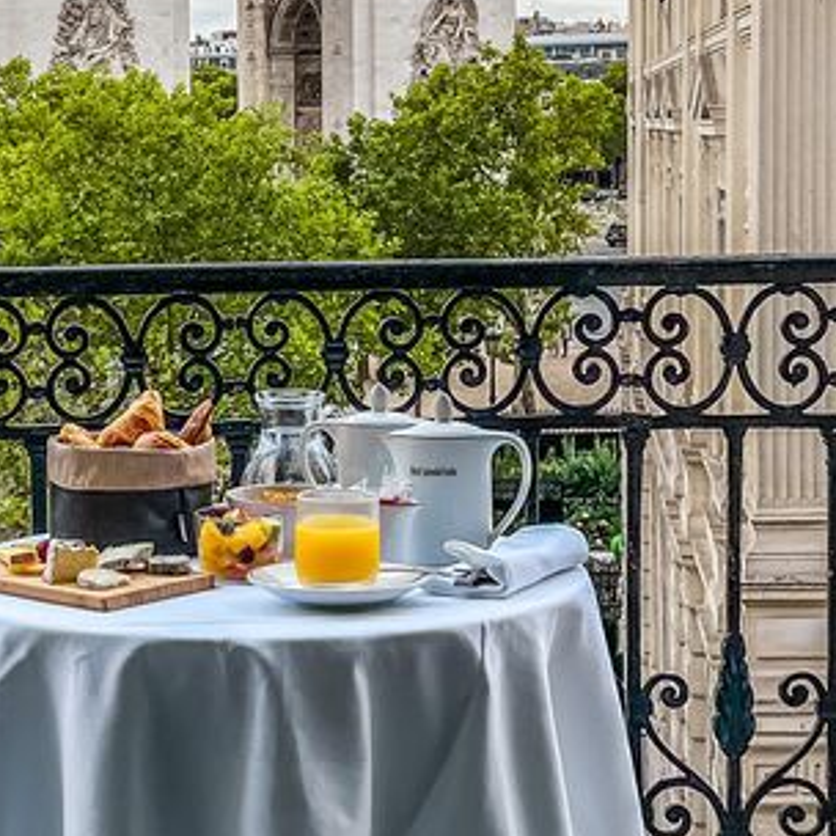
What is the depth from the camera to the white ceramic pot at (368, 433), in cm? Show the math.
Edges: (371, 382), (371, 496)
Actual size across the line of sight ≈ 12.4 cm
Apparent size = 496 − 382 = 114 px
Focal length ≈ 2090 px
Distance from the camera = focal length × actual size / apparent size = 2090 × 12.4 / 114 = 227.3 cm
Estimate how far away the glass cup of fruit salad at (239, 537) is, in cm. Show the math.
Edges: (196, 542), (281, 542)
Actual size across the line of sight ≈ 8.8 cm
Apparent size = 281 − 196 = 85 px
Distance from the camera = focal length × actual size / apparent size = 2090 × 8.8 / 85 = 216.4 cm
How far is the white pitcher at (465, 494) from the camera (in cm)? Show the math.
Edges: (434, 420), (434, 568)
Actual size across the line of sight ≈ 15.7 cm
Apparent size = 568 − 420 = 148 px
Distance from the camera = focal length × actual size / apparent size = 2090 × 15.7 / 148 = 221.7 cm
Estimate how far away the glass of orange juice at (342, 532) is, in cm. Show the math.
Edges: (336, 488), (336, 587)
Actual size across the line of sight ≈ 9.6 cm
Apparent size = 587 − 488 = 99 px
Distance from the camera = focal length × actual size / apparent size = 2090 × 9.6 / 99 = 202.7 cm
